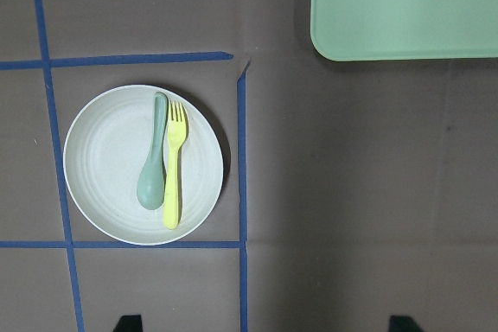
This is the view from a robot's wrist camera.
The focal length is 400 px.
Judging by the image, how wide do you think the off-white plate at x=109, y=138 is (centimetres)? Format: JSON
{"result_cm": 20.3}
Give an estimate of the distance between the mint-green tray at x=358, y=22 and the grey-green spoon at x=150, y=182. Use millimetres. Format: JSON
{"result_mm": 309}
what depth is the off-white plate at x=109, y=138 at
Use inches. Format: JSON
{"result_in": 20.3}
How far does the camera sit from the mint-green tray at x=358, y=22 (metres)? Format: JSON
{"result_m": 0.455}
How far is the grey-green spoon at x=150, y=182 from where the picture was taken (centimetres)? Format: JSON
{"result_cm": 51.5}
